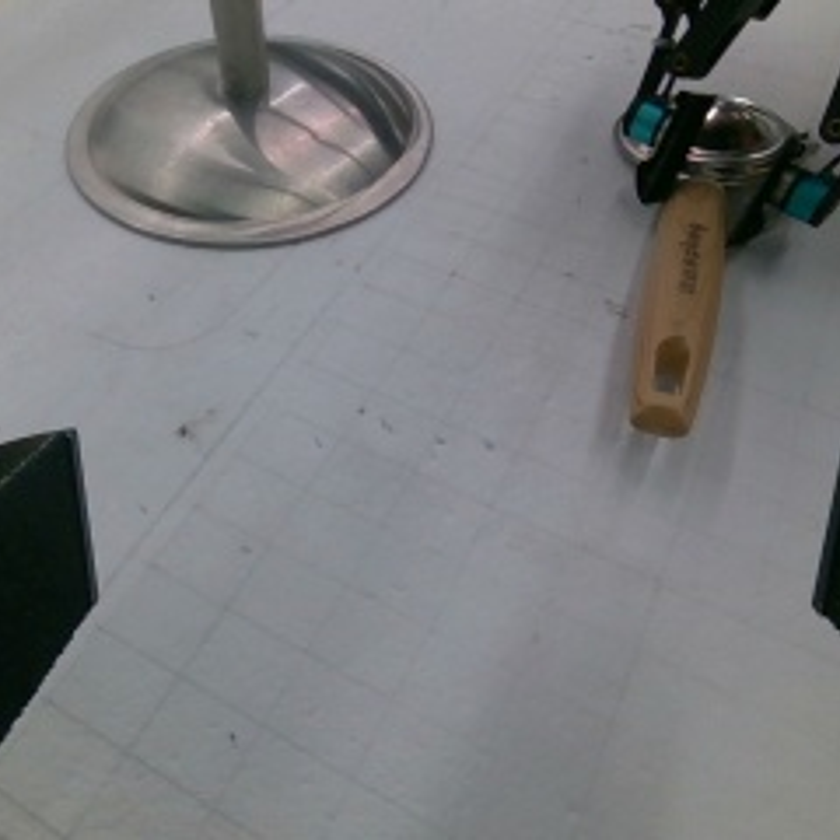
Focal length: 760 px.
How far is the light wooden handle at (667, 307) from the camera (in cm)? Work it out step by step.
Physical span ≈ 2.2 cm
Endpoints: (639, 303), (715, 314)
Apparent span = √((715 − 639)² + (314 − 303)²) = 77 px
Distance from the camera = focal length × physical span / apparent span = 760 × 2.2 / 77 = 21.7 cm
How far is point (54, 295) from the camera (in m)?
0.26
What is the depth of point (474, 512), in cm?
21.1
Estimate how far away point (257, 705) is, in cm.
17.9
